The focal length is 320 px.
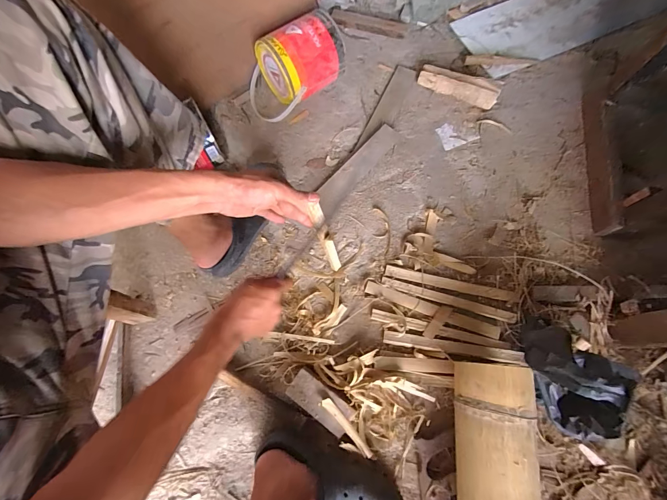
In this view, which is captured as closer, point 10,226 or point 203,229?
point 10,226

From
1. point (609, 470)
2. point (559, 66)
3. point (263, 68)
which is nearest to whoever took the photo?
point (609, 470)

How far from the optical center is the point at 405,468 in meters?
0.58

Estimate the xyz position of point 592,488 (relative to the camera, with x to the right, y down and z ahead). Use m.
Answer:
(0.447, 0.412, 0.560)

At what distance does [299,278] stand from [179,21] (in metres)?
0.61

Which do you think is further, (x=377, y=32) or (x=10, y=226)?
(x=377, y=32)

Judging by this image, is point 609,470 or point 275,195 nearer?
point 275,195

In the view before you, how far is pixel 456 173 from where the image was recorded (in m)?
0.77

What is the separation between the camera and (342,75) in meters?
0.83

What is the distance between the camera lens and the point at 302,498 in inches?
19.36

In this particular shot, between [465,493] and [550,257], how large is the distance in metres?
0.50

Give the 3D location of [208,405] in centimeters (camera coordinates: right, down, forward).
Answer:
(-24.7, 30.9, 64.3)

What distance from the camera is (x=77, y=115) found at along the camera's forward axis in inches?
13.04

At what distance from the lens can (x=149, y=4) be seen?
2.148 ft

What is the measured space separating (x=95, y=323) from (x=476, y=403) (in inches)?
21.21

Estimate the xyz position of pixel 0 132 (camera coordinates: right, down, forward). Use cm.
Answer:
(-31.8, -11.2, 31.0)

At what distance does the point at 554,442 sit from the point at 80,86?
0.88 metres

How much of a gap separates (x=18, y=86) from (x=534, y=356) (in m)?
0.71

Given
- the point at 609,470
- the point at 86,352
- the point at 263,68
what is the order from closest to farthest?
the point at 86,352 < the point at 609,470 < the point at 263,68

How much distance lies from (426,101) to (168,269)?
0.75 m

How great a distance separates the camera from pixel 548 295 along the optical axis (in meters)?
0.66

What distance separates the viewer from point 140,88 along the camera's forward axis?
0.45 metres

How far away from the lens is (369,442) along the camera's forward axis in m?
0.59
